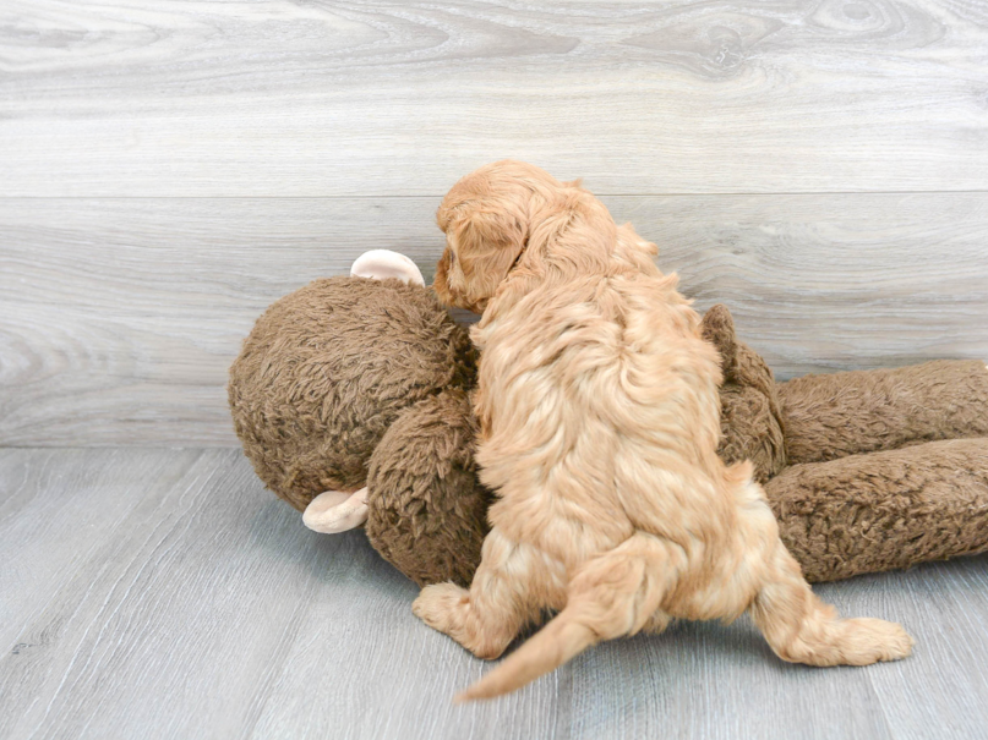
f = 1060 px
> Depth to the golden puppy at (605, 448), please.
61.2 cm
